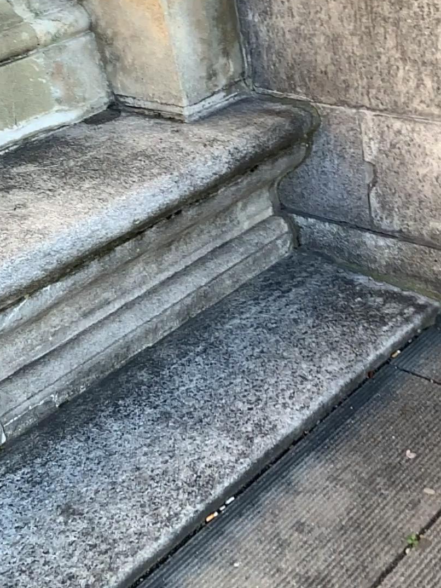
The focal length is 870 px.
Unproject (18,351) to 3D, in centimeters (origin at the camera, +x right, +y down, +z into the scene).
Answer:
(-54, 15, 235)

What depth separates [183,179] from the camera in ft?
7.67

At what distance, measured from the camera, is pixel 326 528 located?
2067 millimetres

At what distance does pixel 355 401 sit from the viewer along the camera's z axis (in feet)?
7.97

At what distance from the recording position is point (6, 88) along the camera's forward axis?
8.51ft

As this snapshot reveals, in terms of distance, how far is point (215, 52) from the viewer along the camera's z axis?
261 cm

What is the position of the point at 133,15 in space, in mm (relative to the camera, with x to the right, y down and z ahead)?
(-263, -840, 2560)

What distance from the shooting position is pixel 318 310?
2.65m

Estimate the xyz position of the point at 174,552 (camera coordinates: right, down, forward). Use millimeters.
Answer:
(-103, 587, 2062)

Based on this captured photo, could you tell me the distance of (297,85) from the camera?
2637 mm

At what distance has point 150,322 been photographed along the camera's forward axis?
8.51ft

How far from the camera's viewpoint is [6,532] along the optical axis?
207cm

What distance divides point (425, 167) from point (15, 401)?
50.6 inches
